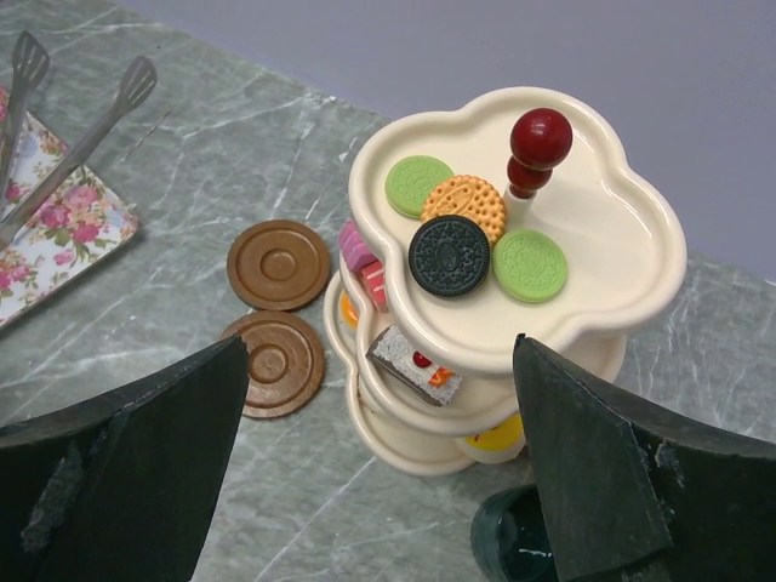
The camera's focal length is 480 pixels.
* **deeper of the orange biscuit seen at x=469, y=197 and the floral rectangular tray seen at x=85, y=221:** the floral rectangular tray
